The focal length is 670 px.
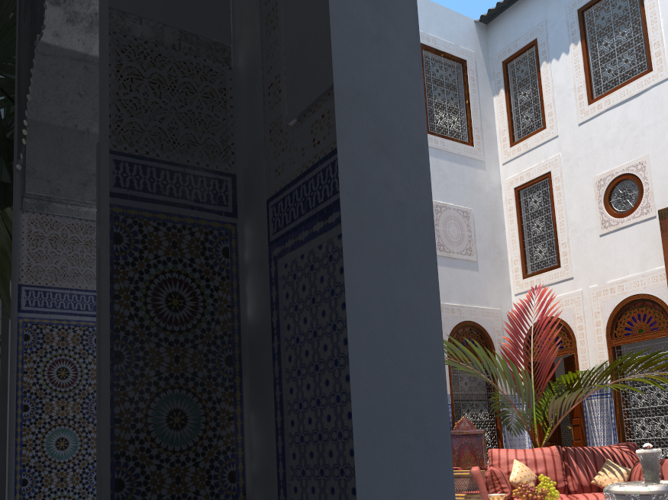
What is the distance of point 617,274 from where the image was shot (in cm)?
587

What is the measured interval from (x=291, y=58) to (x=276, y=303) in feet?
1.47

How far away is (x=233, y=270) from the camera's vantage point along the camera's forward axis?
140cm

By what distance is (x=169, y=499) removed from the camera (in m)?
1.19

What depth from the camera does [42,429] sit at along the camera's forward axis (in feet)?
6.84

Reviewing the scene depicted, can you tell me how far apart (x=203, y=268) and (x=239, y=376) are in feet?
0.76

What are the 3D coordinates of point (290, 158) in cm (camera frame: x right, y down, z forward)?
(-8, -16, 127)

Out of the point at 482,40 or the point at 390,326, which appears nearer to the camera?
the point at 390,326

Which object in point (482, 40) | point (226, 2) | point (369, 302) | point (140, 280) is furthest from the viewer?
point (482, 40)

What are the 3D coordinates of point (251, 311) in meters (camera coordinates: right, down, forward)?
(-0.17, 0.13, 1.37)

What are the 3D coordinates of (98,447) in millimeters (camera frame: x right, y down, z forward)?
(-413, 342, 1137)

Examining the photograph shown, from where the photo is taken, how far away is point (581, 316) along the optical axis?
6103 millimetres

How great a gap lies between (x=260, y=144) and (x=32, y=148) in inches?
48.8

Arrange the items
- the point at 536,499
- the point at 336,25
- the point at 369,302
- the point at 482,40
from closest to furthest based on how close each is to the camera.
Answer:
the point at 369,302 < the point at 336,25 < the point at 536,499 < the point at 482,40

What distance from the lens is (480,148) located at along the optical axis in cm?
718

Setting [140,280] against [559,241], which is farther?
[559,241]

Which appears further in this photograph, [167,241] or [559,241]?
[559,241]

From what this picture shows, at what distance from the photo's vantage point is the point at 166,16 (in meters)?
1.49

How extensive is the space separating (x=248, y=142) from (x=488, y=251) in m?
5.67

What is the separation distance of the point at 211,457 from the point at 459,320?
17.4 feet

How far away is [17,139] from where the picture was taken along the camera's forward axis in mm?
2331

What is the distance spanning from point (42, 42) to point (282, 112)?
1428mm

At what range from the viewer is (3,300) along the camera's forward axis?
2.89 meters
